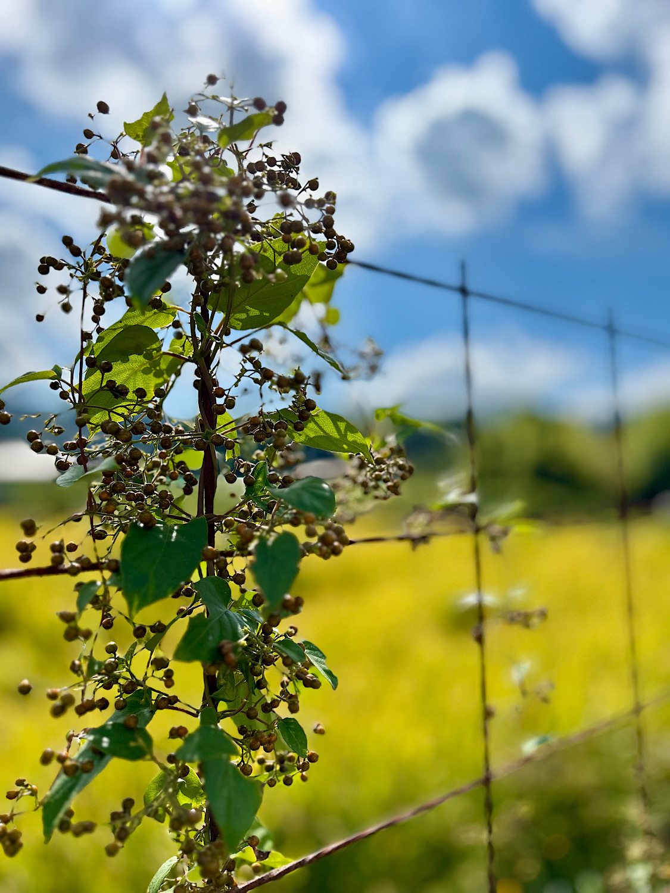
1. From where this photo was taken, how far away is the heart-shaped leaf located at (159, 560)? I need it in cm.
42.0
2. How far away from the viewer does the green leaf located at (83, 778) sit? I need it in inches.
15.8
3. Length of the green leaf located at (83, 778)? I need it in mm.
66
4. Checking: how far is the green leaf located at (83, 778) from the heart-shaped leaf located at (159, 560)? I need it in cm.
9.3
